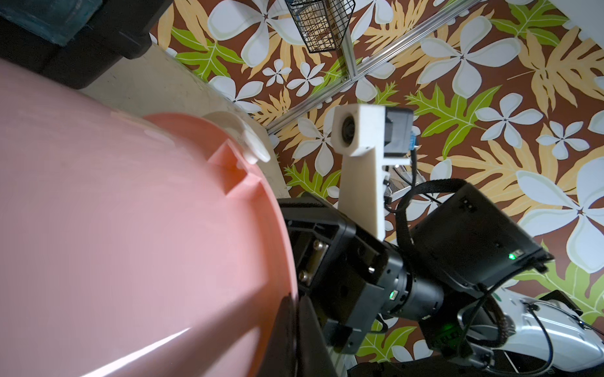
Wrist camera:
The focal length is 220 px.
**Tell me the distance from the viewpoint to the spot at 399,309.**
~175mm

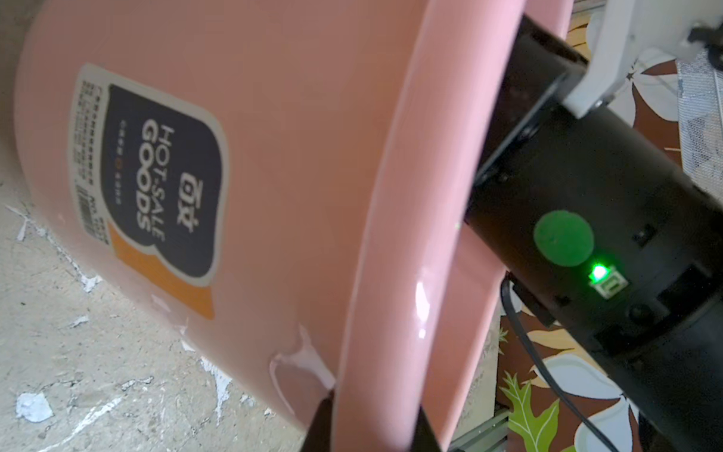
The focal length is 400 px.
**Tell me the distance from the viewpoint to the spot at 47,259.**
~205mm

